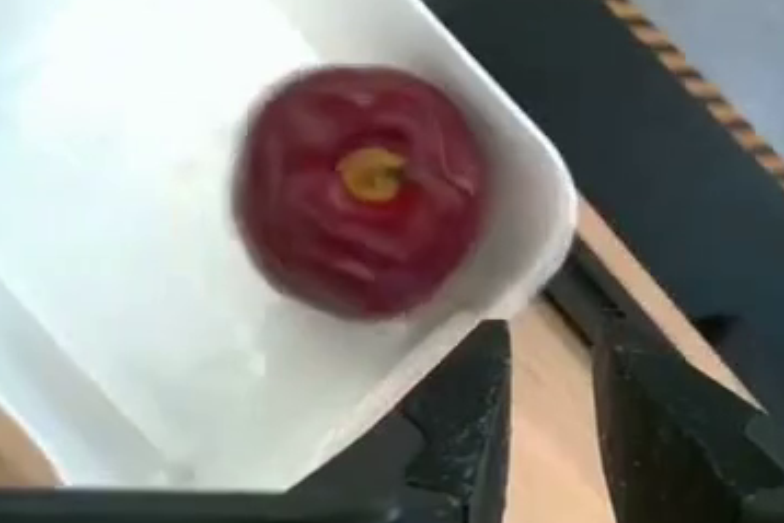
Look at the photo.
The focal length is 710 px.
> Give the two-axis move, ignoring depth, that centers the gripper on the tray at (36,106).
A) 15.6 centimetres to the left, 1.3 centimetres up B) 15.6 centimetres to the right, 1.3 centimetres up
A
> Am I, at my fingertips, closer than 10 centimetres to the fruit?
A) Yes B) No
A
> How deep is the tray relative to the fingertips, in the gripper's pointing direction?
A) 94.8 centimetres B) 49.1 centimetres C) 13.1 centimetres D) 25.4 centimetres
C
